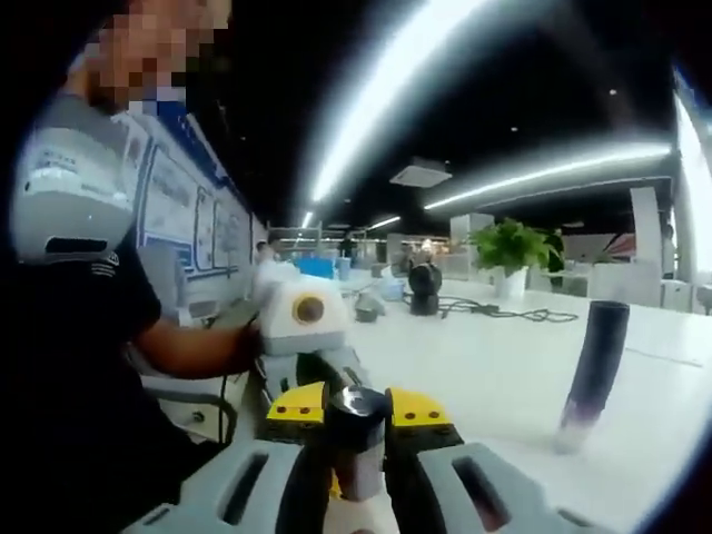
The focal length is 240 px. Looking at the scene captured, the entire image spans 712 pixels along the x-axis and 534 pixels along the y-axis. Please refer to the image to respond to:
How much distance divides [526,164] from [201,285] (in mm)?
5051

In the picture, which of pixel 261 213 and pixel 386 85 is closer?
pixel 386 85

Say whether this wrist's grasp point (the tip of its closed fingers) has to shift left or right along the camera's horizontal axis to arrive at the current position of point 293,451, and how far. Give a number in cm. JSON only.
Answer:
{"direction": "left", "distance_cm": 3.3}

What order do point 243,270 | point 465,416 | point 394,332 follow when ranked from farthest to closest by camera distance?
point 243,270
point 394,332
point 465,416

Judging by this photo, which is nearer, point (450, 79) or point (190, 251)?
point (450, 79)

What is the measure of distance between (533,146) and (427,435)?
378.8cm

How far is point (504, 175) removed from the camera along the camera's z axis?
3357mm

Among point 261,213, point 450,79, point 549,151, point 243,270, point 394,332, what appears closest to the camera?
point 394,332

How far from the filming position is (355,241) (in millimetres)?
5296

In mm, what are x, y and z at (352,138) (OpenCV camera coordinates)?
(-206, -1838, 2833)

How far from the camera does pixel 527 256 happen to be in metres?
0.72

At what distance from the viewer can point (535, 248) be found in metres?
0.71

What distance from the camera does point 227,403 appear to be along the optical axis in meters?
0.30

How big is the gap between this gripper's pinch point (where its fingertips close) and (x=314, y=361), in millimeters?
89

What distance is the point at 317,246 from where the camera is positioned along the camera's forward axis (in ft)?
17.45

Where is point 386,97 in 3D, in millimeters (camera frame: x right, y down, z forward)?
(209, -1908, 2029)

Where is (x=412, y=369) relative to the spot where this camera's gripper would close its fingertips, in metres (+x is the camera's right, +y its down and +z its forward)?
(0.051, 0.079, 0.178)

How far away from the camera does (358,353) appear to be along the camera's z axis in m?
0.37

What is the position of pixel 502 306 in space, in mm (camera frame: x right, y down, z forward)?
(444, 108, 683)

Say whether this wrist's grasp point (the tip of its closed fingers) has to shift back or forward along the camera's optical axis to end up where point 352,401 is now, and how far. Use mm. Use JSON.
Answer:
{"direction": "back", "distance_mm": 31}

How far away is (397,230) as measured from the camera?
5.34 metres

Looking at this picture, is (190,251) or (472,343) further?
(190,251)

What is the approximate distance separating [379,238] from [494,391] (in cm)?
520.0

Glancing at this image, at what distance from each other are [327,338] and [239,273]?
454.6 centimetres

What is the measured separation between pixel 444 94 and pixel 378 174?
90.52 inches

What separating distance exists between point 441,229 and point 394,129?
10.362 ft

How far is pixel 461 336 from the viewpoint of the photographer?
0.44 metres
